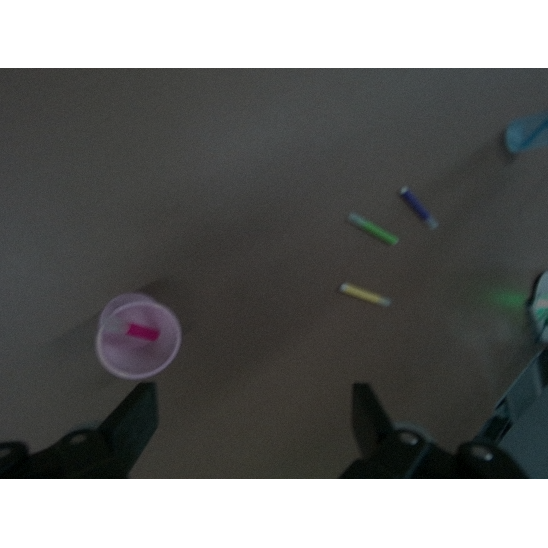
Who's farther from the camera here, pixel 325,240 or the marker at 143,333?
The farther one is pixel 325,240.

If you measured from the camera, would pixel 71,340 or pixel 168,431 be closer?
Pixel 71,340.

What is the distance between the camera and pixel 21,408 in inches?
The depth is 16.1 in.

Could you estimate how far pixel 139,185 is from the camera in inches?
It's roughly 17.7 in from the lens.

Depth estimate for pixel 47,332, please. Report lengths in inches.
Its depth is about 16.3 in.

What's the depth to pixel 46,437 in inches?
About 16.7 in.

